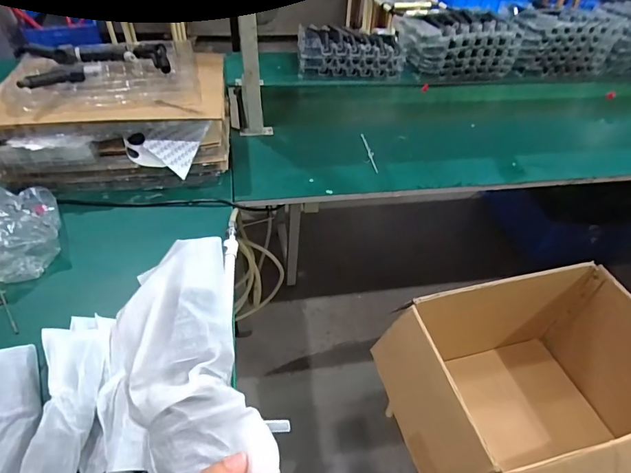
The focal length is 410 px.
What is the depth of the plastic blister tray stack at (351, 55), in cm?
160.0
